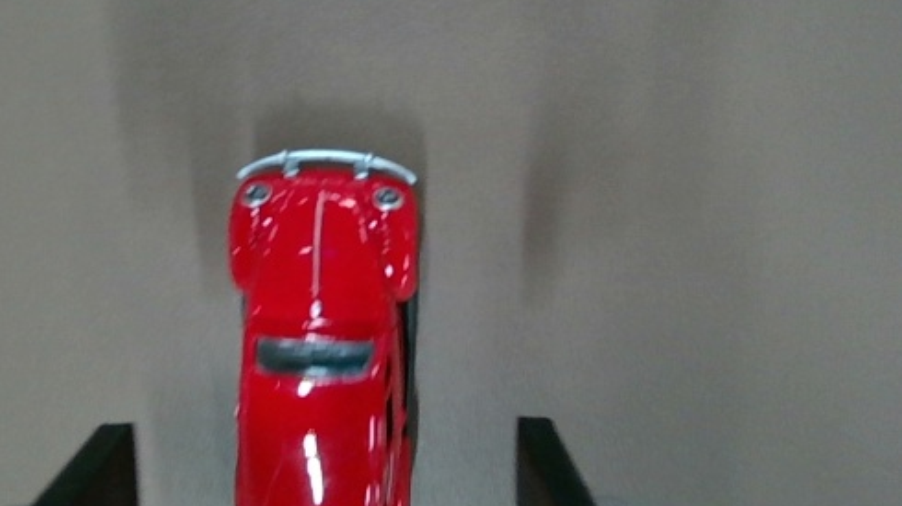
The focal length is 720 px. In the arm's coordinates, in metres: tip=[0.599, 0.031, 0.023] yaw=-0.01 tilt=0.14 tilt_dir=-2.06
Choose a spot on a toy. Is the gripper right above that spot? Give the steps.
Toy: at (321, 219)
Spot straight below the gripper: (329, 441)
Gap right in the image ~ -0.001 m
Gap up in the image ~ 0.052 m
Image right, in the arm's axes = (cos(yaw), sin(yaw)) = (cos(-0.01), sin(-0.01)) = (1.000, -0.010)
Image up, in the arm's axes = (-sin(yaw), cos(yaw)) = (0.010, 1.000)
Move = gap right * image right + gap up * image up = -0.001 * (1.000, -0.010) + 0.052 * (0.010, 1.000) = (0.000, 0.052) m
Goal = tip + move = (0.599, 0.031) + (0.000, 0.052) = (0.599, 0.083) m
Distance to move = sqrt(0.000**2 + 0.052**2) = 0.052 m
Lined up (within 0.02 m)? 0.052 >= 0.02, so no
